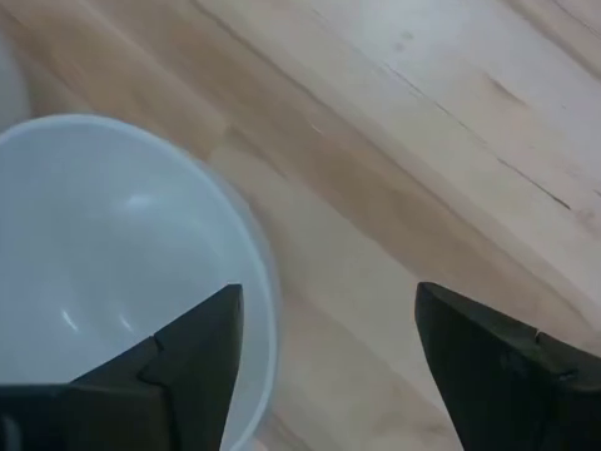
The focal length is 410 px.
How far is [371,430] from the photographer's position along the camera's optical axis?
0.697ft

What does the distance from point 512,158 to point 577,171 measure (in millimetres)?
26

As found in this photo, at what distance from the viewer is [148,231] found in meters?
0.209

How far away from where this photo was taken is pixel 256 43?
0.191 m

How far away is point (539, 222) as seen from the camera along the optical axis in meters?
0.179

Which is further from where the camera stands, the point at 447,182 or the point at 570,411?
the point at 447,182

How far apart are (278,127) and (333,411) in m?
0.150

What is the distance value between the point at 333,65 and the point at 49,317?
0.187 meters

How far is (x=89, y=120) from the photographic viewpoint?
0.147 m

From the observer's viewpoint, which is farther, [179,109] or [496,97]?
[179,109]

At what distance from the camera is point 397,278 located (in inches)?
7.72

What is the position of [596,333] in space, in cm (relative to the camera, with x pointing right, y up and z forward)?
(13.1, -4.8, 18.2)

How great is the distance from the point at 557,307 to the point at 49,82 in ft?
0.916

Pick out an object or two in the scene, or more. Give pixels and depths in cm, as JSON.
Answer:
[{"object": "single white bowl", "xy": [89, 251], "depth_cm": 20.9}]

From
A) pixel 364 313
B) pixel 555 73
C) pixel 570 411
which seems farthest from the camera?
pixel 364 313

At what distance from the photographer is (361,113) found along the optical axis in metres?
0.187

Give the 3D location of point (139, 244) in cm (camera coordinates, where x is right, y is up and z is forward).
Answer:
(-8.5, -1.0, 21.2)

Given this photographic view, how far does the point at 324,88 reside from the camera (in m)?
0.188
